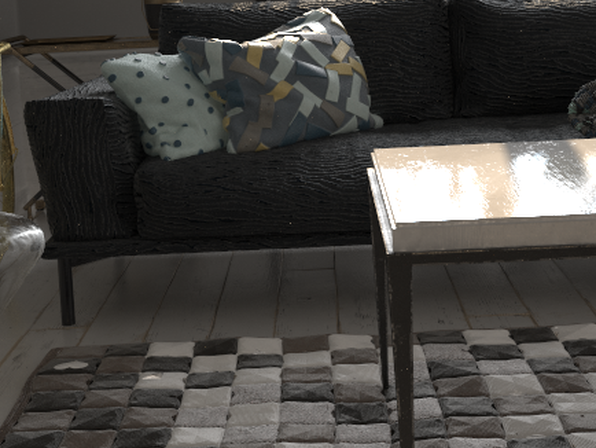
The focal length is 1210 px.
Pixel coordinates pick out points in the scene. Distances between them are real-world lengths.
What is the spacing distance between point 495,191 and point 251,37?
1.70 metres

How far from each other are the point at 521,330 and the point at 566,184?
0.94 m

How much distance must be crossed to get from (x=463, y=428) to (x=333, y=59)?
135cm

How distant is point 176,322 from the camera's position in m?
3.14

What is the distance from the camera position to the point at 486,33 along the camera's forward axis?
3527mm

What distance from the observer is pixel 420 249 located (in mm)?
1777

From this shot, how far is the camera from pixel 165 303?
332cm

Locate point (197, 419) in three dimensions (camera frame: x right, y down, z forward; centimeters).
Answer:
(-20, 38, 243)

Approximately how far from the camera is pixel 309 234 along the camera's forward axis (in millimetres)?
3078

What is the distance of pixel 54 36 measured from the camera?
15.3 feet

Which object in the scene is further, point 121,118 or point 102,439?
point 121,118

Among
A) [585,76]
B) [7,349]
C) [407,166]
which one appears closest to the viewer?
[407,166]

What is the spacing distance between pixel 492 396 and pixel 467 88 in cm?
134

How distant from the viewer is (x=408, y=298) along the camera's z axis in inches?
70.2

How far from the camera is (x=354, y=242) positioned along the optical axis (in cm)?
306

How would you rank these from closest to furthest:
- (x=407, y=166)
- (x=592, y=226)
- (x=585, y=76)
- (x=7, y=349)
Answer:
(x=592, y=226)
(x=407, y=166)
(x=7, y=349)
(x=585, y=76)

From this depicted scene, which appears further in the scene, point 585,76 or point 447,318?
point 585,76

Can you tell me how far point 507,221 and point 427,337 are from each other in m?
1.10

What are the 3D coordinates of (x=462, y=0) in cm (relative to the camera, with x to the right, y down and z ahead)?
(49, -66, 356)

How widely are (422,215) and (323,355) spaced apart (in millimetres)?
1000

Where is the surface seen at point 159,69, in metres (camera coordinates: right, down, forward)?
(-0.37, -0.41, 3.22)

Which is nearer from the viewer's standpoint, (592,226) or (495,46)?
(592,226)

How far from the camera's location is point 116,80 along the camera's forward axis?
317cm
